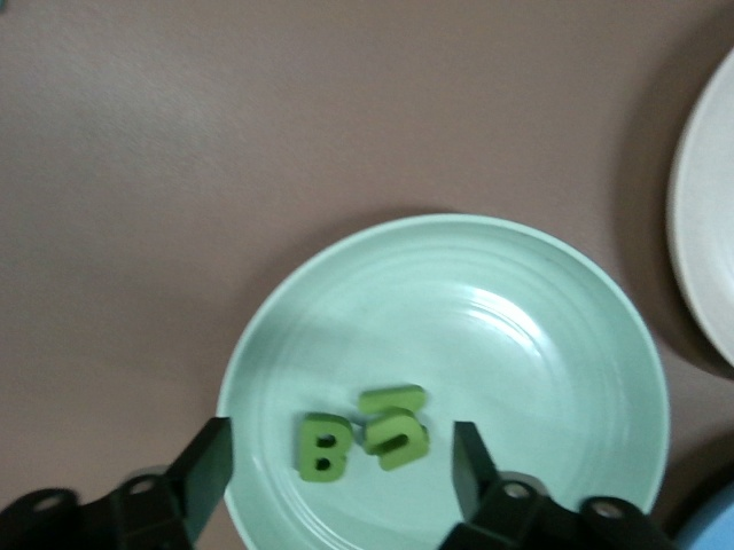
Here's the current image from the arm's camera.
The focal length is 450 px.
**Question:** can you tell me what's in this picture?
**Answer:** a black gripper is over a light green plate with a few small green letter pieces on it, with parts of a white dish and something blue at the right edge of a brownish surface.

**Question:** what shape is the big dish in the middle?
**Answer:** round

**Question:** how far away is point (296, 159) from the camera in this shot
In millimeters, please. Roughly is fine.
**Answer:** 199 mm.

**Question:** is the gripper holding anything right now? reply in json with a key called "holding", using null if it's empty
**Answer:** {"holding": null}

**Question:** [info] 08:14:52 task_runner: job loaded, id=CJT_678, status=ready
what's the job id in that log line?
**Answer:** CJT_678

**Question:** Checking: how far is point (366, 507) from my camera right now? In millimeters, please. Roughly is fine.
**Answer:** 214 mm.

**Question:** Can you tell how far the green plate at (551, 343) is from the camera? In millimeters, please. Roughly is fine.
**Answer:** 207 mm.

